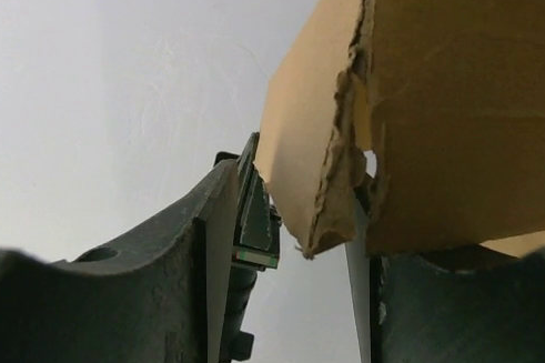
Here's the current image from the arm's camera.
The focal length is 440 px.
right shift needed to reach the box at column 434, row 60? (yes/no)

yes

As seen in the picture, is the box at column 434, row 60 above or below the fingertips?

above

